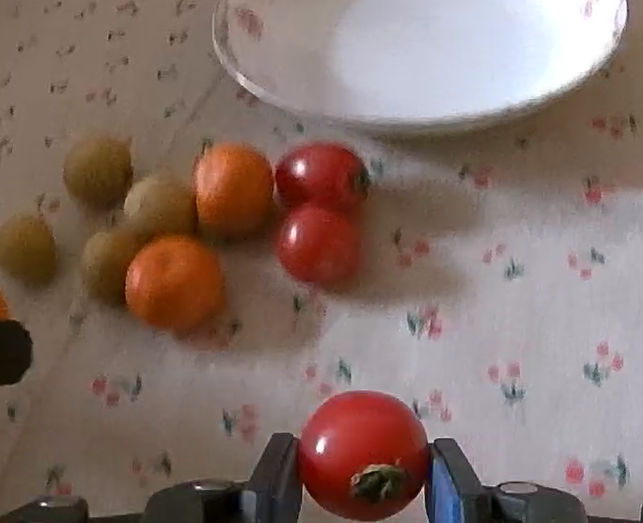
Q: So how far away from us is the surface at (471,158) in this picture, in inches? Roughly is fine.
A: 11 inches or so.
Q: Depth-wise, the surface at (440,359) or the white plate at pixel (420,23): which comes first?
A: That would be the surface at (440,359).
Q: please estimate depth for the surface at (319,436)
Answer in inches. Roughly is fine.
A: The surface at (319,436) sits about 5 inches away.
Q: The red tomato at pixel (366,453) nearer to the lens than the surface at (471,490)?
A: no
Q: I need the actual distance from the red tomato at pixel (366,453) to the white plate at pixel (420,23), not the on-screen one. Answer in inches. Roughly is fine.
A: Somewhere around 10 inches.
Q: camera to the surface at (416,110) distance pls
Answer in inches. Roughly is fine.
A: About 11 inches from the camera.
